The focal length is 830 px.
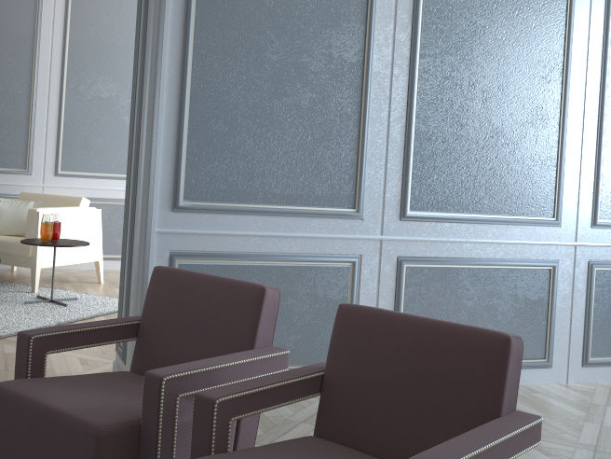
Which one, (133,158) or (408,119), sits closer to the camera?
(133,158)

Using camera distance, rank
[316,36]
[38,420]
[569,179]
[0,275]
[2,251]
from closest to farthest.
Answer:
[38,420] → [316,36] → [569,179] → [2,251] → [0,275]

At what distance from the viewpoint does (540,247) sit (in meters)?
3.88

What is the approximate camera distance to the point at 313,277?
3465 mm

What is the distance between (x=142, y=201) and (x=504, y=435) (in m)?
1.93

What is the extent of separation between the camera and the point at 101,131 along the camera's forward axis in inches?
261

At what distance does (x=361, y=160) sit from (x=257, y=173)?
0.46 m

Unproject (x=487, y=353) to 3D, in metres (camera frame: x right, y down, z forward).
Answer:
(0.38, 0.26, 1.75)

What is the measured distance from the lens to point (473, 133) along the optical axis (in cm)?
369

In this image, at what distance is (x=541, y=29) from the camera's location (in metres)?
3.77

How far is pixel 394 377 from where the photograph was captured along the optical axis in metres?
1.87

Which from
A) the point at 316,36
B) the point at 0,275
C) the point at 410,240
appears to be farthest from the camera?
the point at 0,275

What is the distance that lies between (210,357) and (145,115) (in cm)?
125

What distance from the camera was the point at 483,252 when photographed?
3.77 m

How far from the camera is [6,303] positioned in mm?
4966

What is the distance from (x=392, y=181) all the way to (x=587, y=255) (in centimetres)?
110

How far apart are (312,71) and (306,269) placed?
82cm

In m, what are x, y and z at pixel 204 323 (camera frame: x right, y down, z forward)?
(-0.28, 0.25, 2.28)

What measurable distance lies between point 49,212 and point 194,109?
8.67 ft

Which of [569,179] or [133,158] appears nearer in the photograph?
[133,158]

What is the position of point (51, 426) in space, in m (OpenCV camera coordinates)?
(-0.58, 0.44, 1.90)

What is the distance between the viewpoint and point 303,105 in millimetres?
3376

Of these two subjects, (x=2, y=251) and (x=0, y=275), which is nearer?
(x=2, y=251)
